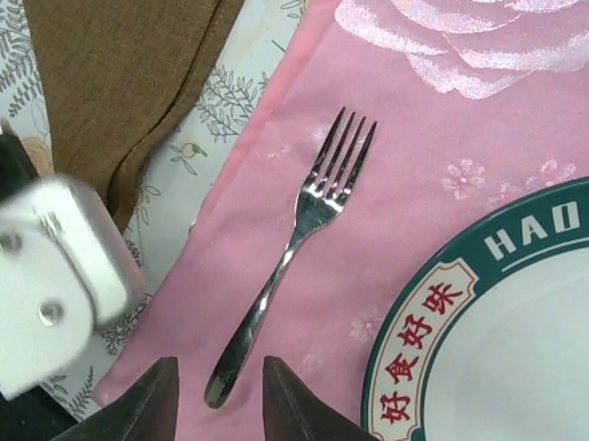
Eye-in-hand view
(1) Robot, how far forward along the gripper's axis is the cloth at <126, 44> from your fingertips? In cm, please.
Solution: 21.6 cm forward.
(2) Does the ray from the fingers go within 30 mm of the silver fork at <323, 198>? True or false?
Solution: False.
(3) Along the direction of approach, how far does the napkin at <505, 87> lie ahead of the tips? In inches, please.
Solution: That'd be 5.0 in.
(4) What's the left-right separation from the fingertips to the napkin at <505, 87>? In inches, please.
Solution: Looks like 4.7 in right.
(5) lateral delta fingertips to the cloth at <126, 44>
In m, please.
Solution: It's 0.054 m left.
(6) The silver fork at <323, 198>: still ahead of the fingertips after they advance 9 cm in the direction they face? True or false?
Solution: True.
